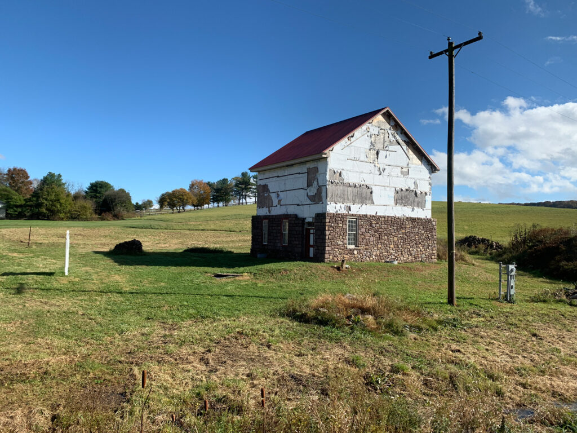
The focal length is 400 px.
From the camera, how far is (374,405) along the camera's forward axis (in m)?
5.02

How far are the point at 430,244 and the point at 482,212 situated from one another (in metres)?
47.7

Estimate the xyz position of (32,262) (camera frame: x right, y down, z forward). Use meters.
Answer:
(-11.38, 2.04, 17.94)

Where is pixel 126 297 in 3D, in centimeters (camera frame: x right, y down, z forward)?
(-495, 247, 1230)

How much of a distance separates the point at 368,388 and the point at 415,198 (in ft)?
69.8

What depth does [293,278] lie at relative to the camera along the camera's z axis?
58.1ft

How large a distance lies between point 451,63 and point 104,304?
13.0 metres

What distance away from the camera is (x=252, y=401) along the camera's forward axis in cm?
522

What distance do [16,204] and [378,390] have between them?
259ft

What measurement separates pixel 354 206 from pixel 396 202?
135 inches

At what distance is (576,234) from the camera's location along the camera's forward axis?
1042 inches

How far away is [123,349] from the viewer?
23.8 feet

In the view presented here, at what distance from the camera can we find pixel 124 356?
6844 mm

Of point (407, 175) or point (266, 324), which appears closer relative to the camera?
point (266, 324)

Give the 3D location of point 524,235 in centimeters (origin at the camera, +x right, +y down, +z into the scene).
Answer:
(1905, 152, 3247)

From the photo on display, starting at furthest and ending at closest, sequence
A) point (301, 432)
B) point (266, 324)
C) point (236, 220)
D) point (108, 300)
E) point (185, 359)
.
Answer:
point (236, 220), point (108, 300), point (266, 324), point (185, 359), point (301, 432)

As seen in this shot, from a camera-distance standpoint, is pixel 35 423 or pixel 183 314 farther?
pixel 183 314

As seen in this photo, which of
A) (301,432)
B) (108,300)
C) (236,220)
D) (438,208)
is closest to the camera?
(301,432)

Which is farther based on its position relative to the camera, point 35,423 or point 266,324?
point 266,324

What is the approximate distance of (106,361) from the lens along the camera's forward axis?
21.6 ft

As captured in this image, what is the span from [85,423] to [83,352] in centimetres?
302

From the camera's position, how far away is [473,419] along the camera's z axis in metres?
4.74

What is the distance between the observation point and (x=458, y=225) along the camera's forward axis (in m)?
53.2
